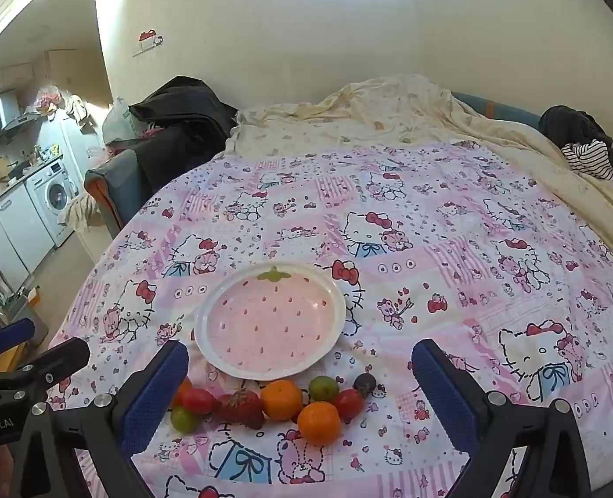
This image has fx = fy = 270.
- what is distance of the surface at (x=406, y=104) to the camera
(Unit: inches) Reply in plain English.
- The range from the camera to the surface at (x=406, y=104) is 49.1 inches.
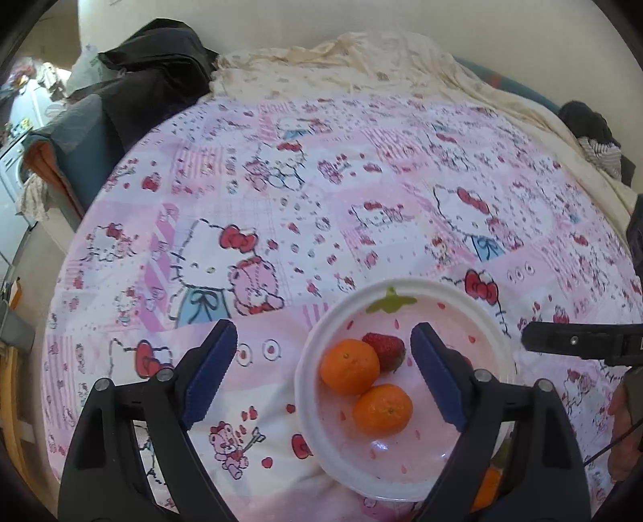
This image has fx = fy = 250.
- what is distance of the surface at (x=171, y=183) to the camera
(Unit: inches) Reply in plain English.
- The range from the camera to the surface at (x=171, y=183) is 10.9 inches.
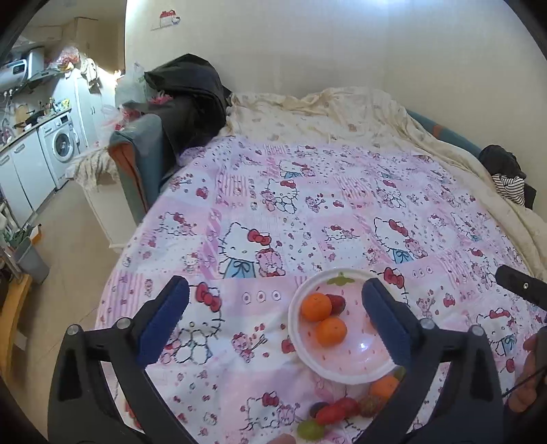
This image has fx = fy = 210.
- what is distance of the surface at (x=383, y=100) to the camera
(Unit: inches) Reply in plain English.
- The range from the camera to the surface at (x=383, y=100) is 46.2 inches.
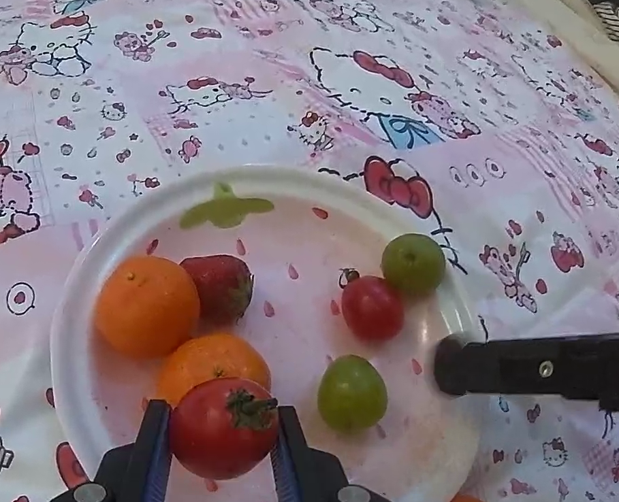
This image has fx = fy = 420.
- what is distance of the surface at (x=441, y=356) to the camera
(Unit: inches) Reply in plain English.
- The range from the camera to the surface at (x=441, y=356) is 6.3 inches.
